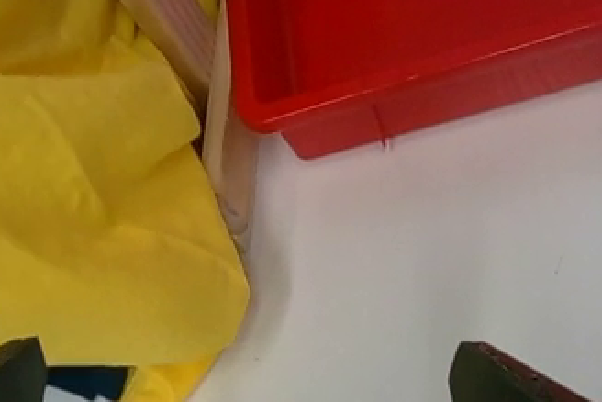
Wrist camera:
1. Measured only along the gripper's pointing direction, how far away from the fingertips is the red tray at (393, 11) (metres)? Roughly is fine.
0.41 metres.
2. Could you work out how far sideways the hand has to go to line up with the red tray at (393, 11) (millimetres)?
106 millimetres right.
